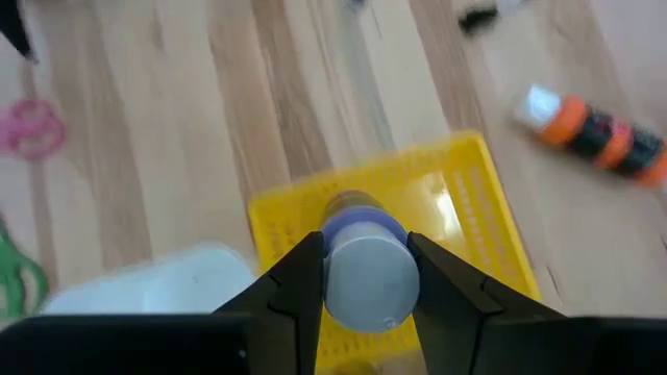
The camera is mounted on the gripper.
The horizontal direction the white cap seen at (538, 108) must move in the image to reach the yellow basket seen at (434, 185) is left.
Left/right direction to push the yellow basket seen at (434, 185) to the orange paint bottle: right.
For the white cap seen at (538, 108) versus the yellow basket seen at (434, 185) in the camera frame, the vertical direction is up.
